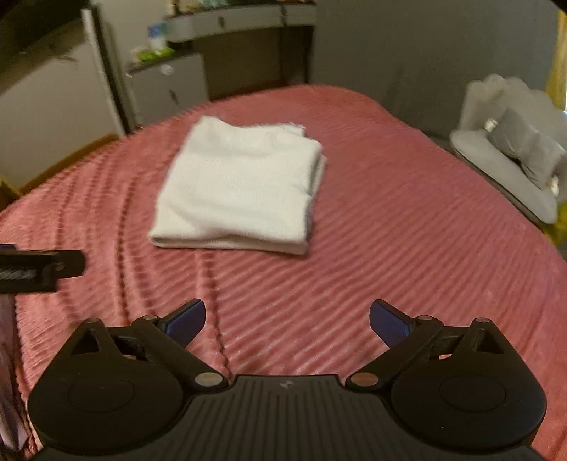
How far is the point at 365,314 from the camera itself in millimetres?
258

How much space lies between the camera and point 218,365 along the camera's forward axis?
0.713 feet

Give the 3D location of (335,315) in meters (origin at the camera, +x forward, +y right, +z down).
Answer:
(0.259, 0.049, 0.078)

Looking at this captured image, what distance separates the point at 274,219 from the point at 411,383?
0.804 ft

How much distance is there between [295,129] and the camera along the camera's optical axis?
451mm

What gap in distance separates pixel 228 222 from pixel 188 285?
8.4 centimetres

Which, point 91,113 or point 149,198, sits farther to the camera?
point 91,113

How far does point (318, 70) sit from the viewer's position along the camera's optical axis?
1.427m

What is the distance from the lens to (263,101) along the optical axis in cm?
55.3

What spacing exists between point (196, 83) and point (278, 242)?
4.242 feet

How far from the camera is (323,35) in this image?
122.5 cm

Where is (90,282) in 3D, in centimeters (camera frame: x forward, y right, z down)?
(27.5, -26.1, 5.7)

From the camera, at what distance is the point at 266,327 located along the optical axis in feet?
0.824

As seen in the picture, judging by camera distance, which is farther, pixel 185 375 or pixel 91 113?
pixel 91 113

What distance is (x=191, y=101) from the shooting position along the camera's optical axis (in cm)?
122.0

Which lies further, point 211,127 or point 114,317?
point 211,127

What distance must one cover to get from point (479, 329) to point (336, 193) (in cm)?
31.1

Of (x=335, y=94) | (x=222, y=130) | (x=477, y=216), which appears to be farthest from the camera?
(x=335, y=94)

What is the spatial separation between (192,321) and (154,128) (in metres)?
0.554

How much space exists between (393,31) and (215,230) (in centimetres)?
127.5

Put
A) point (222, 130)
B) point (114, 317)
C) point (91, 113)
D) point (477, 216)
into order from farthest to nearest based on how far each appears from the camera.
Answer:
point (91, 113), point (222, 130), point (477, 216), point (114, 317)

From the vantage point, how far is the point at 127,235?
0.318 m

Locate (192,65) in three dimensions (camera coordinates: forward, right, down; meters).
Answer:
(1.071, -0.484, -0.883)
